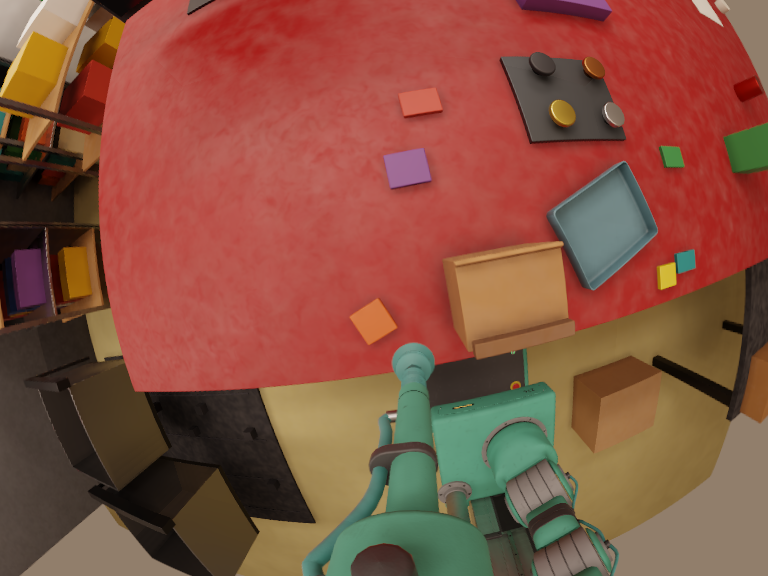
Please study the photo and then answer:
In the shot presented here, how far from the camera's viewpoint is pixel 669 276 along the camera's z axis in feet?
1.423

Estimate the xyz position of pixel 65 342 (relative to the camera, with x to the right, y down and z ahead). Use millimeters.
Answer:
(-2605, 446, 1404)

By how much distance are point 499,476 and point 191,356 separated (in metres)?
0.717

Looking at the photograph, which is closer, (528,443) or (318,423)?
(528,443)

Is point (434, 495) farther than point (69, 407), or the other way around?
point (69, 407)

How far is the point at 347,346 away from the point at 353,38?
60.6 centimetres

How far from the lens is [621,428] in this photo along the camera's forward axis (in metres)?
1.106

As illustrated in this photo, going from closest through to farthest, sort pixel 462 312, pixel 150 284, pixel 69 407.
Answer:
pixel 462 312
pixel 150 284
pixel 69 407

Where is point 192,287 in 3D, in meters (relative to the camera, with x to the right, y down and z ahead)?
(-0.398, -0.001, 0.533)

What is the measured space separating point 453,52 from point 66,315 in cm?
214.7

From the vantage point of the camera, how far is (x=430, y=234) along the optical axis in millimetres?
484

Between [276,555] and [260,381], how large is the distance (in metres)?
2.627

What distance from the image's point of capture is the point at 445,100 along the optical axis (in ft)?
1.485

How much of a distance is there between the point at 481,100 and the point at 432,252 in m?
0.299

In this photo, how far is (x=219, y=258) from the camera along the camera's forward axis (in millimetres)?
520

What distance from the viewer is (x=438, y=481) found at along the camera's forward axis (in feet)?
5.038

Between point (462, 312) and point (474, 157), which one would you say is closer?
point (462, 312)

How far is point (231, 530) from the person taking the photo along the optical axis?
0.998 metres

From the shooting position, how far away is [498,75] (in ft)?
1.431

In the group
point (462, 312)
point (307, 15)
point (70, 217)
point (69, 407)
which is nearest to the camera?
point (462, 312)

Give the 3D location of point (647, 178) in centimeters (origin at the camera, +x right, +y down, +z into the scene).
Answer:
(55.8, -23.2, 42.7)

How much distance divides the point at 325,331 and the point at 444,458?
1.410 feet

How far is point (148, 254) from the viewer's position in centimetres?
53.7
